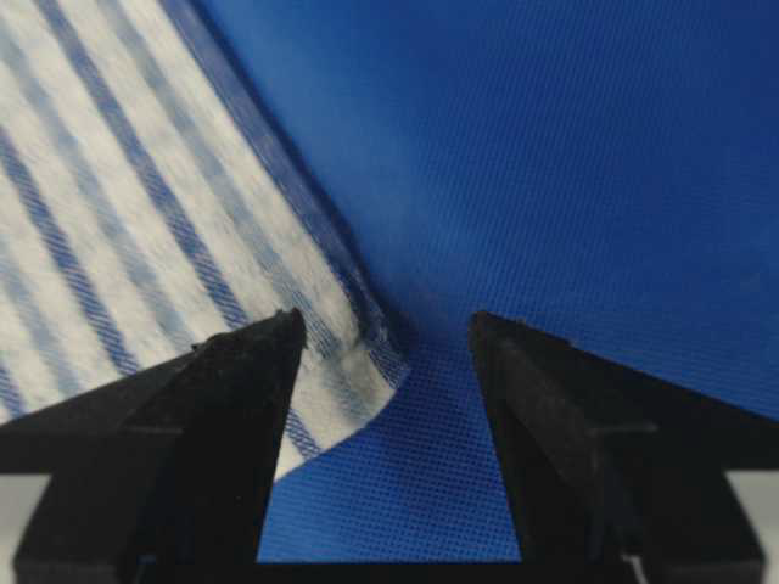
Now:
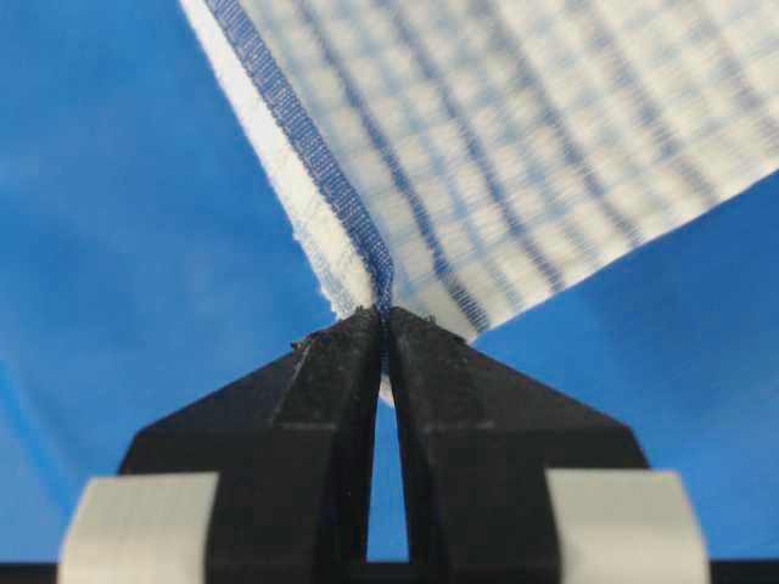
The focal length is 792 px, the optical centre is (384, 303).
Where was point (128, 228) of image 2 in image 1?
out of view
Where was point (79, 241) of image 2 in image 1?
out of view
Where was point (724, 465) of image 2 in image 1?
out of view
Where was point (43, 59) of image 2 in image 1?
out of view
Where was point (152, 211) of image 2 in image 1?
out of view
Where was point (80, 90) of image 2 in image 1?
out of view
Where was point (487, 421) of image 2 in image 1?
on the gripper
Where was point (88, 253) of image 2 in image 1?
out of view
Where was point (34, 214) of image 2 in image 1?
out of view
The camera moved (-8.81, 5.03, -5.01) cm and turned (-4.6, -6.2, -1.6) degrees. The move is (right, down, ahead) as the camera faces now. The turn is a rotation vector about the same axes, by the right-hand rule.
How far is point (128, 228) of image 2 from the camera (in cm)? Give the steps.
In image 1: out of view, so can't triangulate
Depth by eye: about 26.7 cm
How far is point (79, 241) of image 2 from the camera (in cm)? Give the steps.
In image 1: out of view, so can't triangulate
Depth by eye: about 26.9 cm
